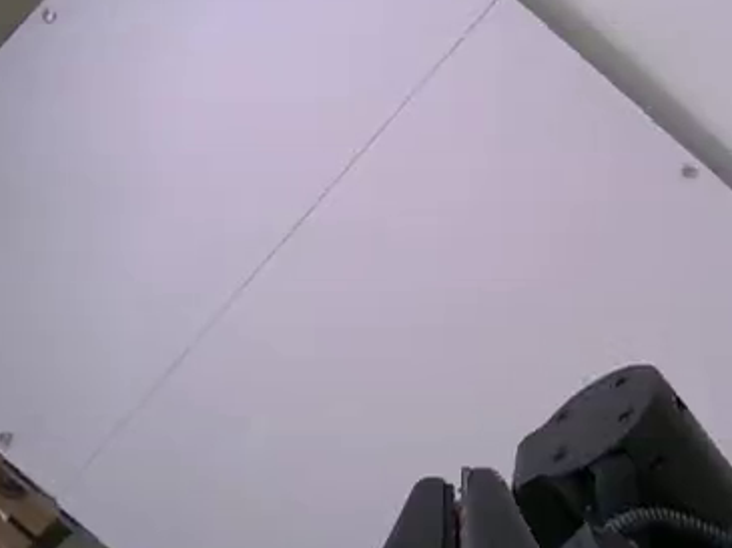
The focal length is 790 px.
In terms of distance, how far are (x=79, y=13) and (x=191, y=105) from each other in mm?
163

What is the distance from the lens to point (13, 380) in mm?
923

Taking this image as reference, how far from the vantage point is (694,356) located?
0.883m

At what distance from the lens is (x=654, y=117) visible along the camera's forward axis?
0.956 m

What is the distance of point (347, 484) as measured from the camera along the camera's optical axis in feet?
2.960

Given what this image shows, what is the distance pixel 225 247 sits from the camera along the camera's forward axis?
2.986ft

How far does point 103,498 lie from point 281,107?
1.567 feet

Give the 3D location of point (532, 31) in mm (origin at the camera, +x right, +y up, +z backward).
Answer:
(194, 283, -889)

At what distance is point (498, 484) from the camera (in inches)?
3.40

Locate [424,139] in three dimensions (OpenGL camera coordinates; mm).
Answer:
(68, 155, -898)

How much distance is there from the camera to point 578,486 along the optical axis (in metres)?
0.256

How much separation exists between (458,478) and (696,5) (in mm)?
560

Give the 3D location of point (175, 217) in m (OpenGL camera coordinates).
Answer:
(-0.212, 0.065, -0.913)

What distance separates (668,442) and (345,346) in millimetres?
665

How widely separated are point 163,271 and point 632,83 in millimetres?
601

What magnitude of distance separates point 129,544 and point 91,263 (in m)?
0.313

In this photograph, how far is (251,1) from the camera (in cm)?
90.2

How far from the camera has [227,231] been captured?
35.83 inches
